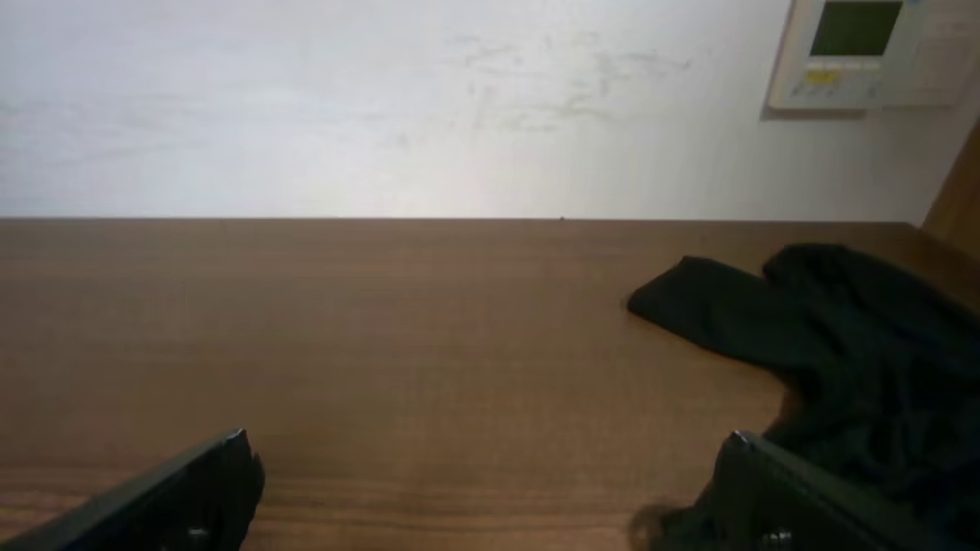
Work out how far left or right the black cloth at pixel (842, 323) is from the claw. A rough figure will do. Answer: 29 cm right
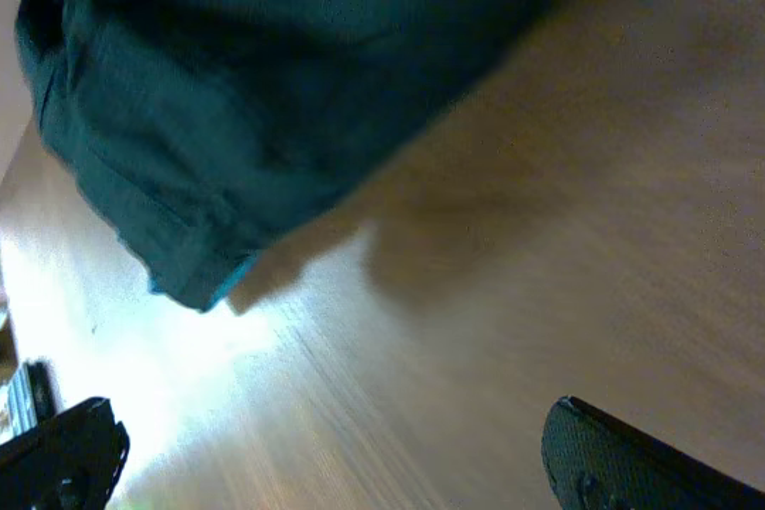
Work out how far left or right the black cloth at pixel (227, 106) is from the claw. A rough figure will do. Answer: 5 cm left
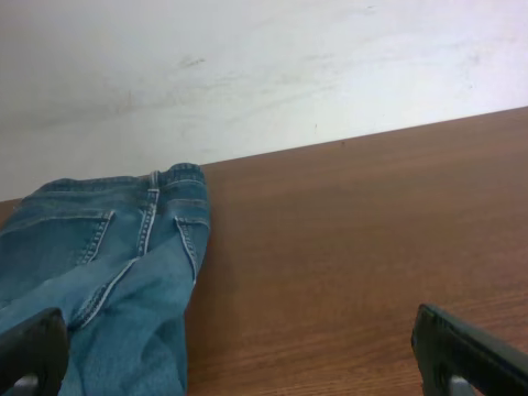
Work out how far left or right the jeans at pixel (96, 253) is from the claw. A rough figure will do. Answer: 14 cm left
